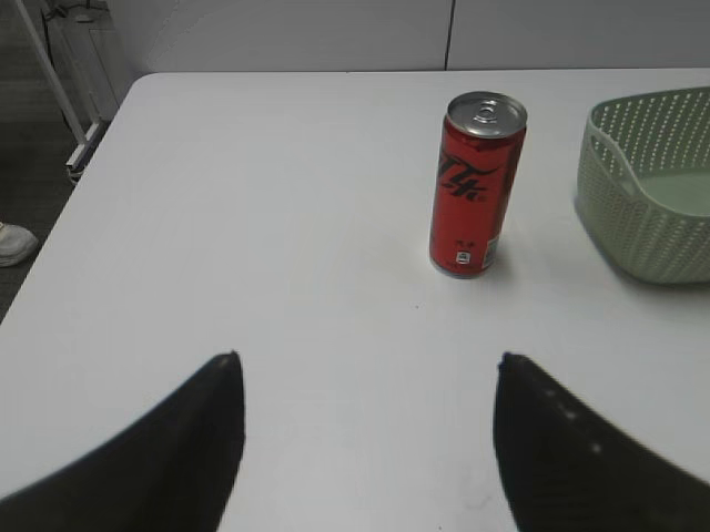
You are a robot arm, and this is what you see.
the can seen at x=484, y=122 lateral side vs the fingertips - Right
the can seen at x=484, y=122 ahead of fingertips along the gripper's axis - 25.7 centimetres
